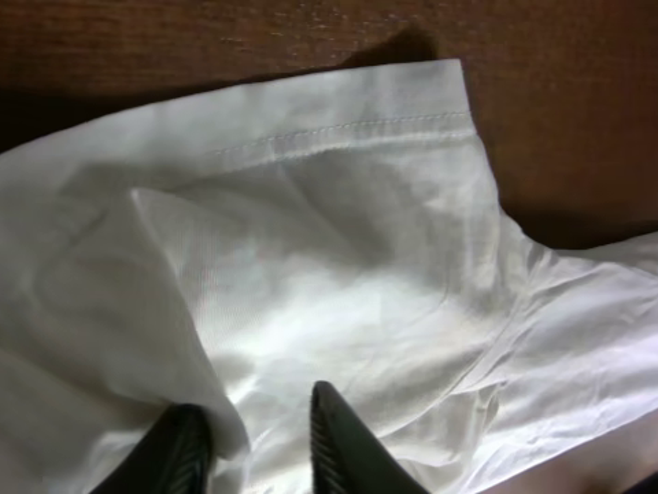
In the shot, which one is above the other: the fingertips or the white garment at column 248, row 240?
the white garment at column 248, row 240
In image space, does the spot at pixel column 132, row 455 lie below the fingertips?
yes
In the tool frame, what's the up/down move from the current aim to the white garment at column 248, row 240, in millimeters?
up 25
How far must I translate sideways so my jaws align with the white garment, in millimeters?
left 3
